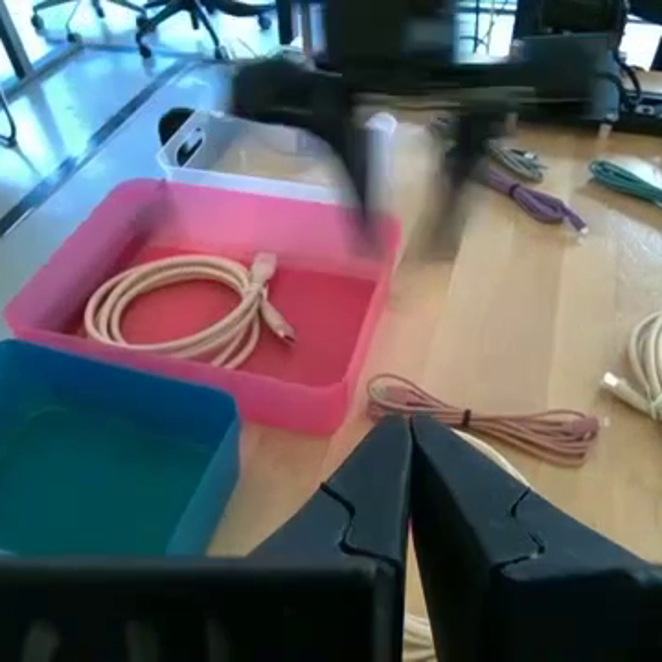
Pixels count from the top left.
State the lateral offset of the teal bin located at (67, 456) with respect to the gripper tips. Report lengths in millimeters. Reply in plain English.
I need to move sideways to line up with the teal bin located at (67, 456), and the move is 205 mm left.
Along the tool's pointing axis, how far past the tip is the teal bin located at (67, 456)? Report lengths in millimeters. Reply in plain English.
The teal bin located at (67, 456) lies ahead of the gripper tips, along the gripper axis, by 258 mm.
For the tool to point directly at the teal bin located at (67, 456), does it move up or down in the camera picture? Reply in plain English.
To face the teal bin located at (67, 456) head-on, the arm should shift in its camera frame down.
